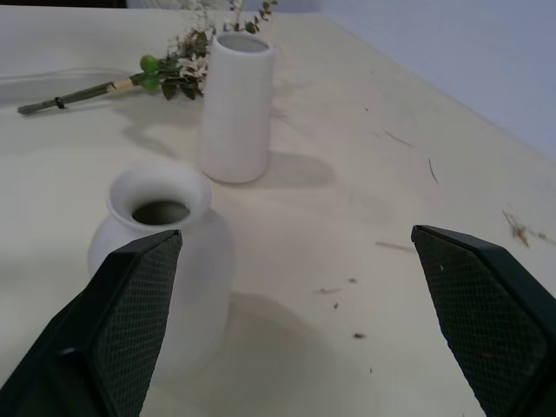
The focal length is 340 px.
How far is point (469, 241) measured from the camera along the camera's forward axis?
3.15 inches

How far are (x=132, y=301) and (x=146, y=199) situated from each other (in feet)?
0.36

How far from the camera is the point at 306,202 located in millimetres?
358

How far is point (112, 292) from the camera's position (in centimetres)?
6.5

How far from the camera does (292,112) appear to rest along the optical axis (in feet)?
1.59

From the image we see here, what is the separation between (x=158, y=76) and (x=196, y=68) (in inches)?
1.89

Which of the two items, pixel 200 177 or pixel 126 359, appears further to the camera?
pixel 200 177

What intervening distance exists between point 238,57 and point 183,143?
0.473ft

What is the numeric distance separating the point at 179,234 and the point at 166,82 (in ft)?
1.25

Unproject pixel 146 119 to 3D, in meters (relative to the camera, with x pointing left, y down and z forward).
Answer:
(0.153, -0.107, 0.412)

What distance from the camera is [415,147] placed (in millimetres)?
478

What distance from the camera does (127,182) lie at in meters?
0.17

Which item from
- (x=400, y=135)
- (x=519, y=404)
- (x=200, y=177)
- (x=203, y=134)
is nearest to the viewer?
(x=519, y=404)

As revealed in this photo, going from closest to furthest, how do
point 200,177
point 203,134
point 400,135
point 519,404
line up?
point 519,404, point 200,177, point 203,134, point 400,135

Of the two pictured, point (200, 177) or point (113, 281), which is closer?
point (113, 281)

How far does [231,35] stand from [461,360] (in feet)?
0.99

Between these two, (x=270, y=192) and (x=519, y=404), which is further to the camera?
(x=270, y=192)

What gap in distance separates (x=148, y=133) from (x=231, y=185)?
4.88 inches

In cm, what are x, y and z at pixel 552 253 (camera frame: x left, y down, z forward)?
(-30.3, 4.9, 36.7)

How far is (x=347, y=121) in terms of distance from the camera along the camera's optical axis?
496mm

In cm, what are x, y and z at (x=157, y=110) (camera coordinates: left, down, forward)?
(14.4, -12.2, 42.6)

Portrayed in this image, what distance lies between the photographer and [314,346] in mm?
246

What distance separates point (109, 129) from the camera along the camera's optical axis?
0.39 meters
